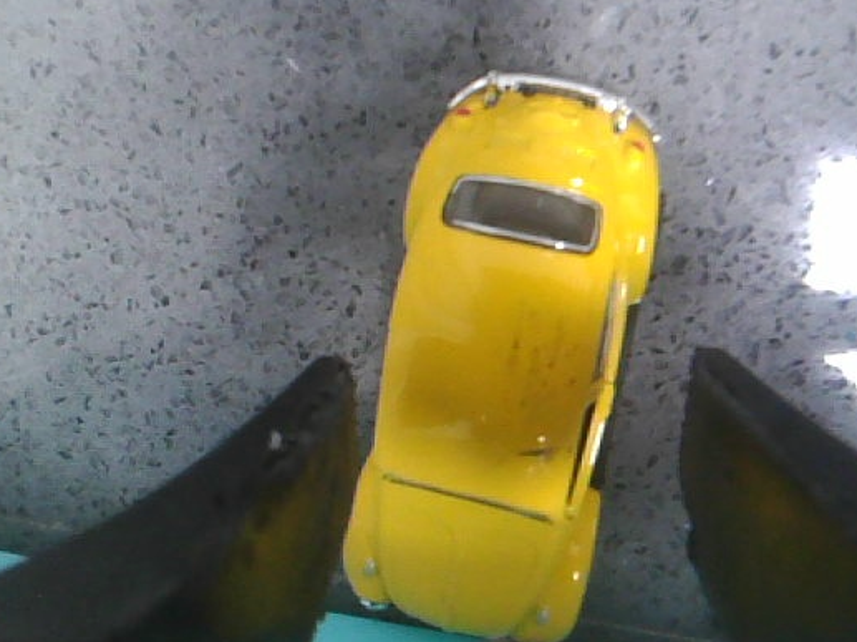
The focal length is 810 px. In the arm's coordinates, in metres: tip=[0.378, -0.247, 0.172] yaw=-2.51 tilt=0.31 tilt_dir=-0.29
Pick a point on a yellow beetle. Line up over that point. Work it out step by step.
Yellow beetle: at (531, 218)
Spot straight below the gripper: (528, 406)
Error right in the picture ~ -0.001 m
Error up in the picture ~ 0.031 m
Picture right, in the arm's axes = (cos(yaw), sin(yaw)) = (cos(-2.51), sin(-2.51)) = (-0.807, -0.590)
Picture up, in the arm's axes = (-sin(yaw), cos(yaw)) = (0.590, -0.807)
Move = error right * picture right + error up * picture up = -0.001 * (-0.807, -0.590) + 0.031 * (0.590, -0.807) = (0.019, -0.024) m
Goal = tip + move = (0.378, -0.247) + (0.019, -0.024) = (0.397, -0.271) m
Length of the move = sqrt(0.019**2 + (-0.024)**2) = 0.031 m
Lined up to begin with (within 0.02 m)? 0.031 >= 0.02, so no
